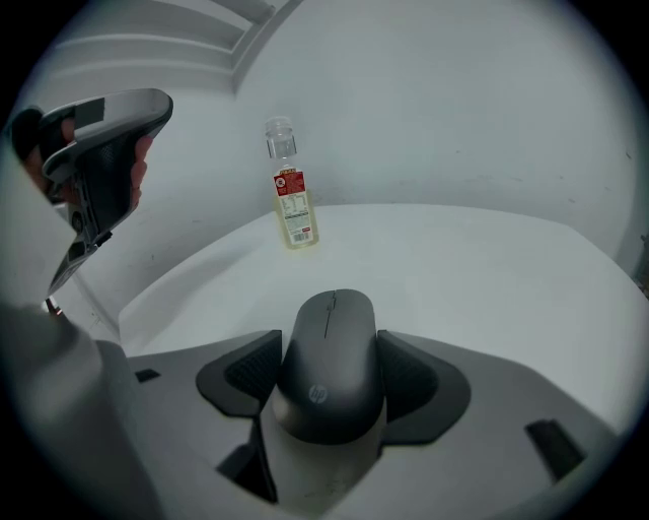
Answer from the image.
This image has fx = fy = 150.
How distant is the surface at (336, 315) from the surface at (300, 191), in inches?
7.6in.
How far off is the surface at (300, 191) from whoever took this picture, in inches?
8.7in.
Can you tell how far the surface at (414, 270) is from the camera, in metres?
0.178m.
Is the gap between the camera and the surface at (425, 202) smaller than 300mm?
No.
